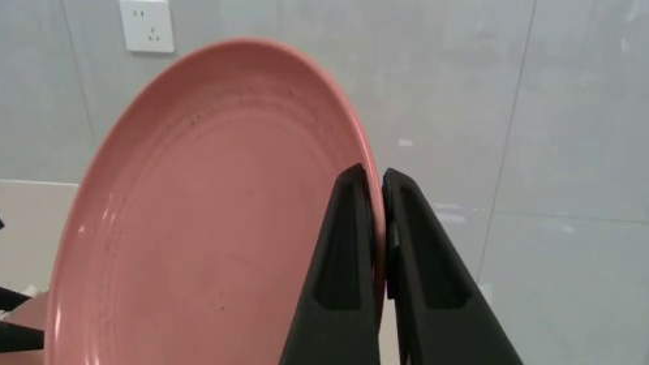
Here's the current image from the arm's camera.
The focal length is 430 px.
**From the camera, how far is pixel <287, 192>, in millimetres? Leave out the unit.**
155

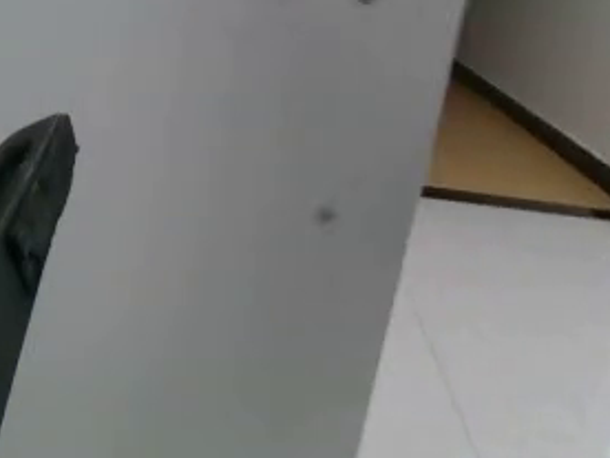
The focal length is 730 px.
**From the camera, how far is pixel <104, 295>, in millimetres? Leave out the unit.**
380

